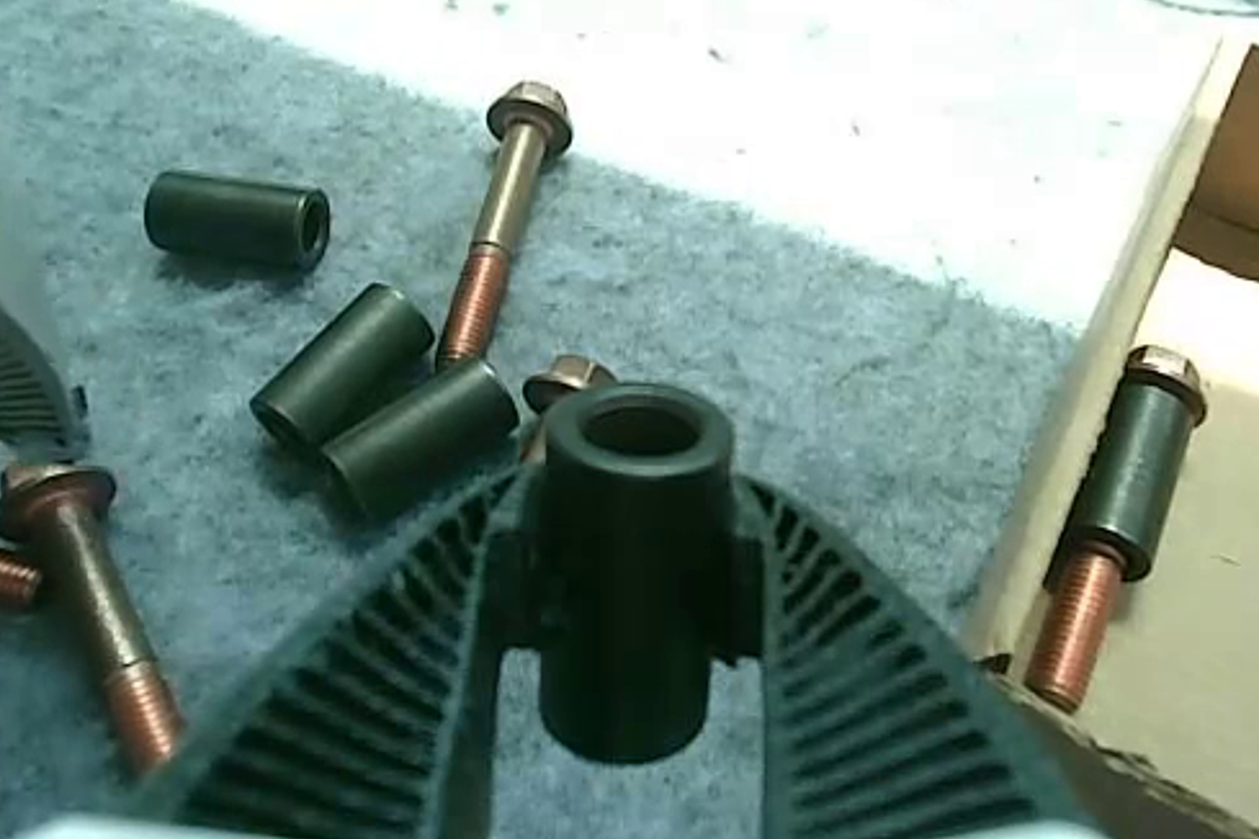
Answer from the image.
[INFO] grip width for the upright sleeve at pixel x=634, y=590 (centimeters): 2.1
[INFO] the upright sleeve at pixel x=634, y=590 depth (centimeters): 11.5
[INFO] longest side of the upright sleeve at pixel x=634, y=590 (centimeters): 3.9
